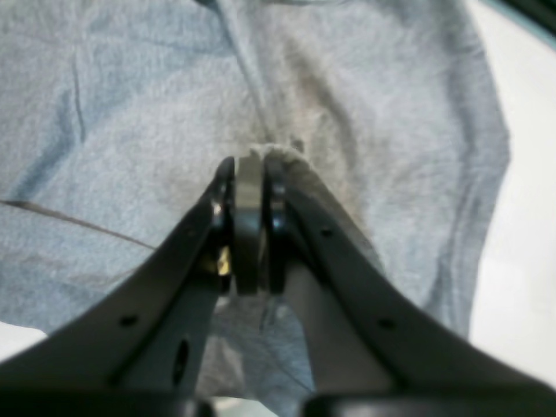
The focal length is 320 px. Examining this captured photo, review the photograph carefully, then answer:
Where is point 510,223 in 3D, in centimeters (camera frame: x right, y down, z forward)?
(16.3, 1.1, 23.4)

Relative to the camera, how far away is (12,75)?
0.867 ft

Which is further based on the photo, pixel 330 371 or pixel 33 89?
pixel 33 89

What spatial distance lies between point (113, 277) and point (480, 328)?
282 millimetres

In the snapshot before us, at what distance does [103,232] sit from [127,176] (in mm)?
51

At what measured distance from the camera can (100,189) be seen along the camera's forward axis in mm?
257

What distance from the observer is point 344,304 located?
62mm

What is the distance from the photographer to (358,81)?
0.773ft

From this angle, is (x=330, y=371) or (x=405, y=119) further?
(x=405, y=119)

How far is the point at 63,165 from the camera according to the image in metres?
0.261

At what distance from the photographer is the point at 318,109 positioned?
9.38 inches

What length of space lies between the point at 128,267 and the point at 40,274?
0.272 feet

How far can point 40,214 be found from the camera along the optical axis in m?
0.262

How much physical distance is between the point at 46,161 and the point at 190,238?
25.8cm

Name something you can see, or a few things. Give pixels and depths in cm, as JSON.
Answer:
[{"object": "t-shirt", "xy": [117, 116], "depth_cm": 25.7}]

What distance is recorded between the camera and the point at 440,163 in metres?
0.234

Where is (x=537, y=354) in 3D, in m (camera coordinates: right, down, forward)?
(0.179, 0.101, 0.230)
